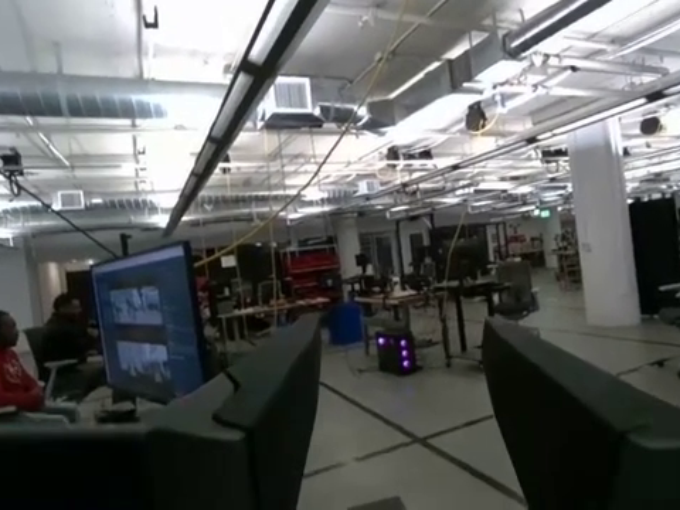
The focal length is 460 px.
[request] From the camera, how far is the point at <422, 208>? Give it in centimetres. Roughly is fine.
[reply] The camera is 593 cm from the point at <422, 208>.
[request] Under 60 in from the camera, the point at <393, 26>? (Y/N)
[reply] N
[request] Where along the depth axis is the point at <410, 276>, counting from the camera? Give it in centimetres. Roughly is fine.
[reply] Somewhere near 582 cm.
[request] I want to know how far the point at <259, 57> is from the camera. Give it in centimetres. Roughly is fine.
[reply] Maybe 233 cm.
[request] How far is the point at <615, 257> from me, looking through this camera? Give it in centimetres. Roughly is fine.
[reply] 498 cm from the camera.
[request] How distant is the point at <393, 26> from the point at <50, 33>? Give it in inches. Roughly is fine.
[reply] 99 in
